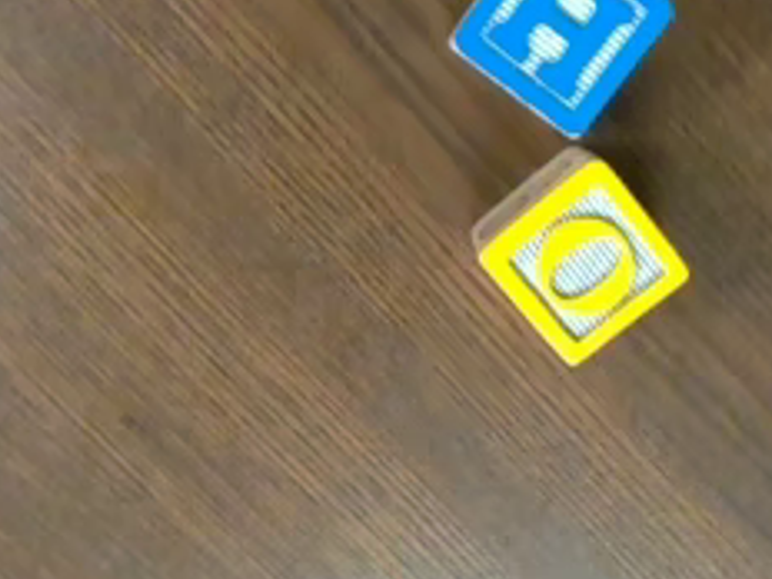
Work out how far the blue block near column 570, row 18 is from the yellow cube near column 577, row 254.
Answer: 1.7 inches
The yellow cube near column 577, row 254 — how wide is it in reality?
Answer: 1.2 inches
From this vantage point, how far off is the yellow cube near column 577, row 254?
Answer: 8.2 inches
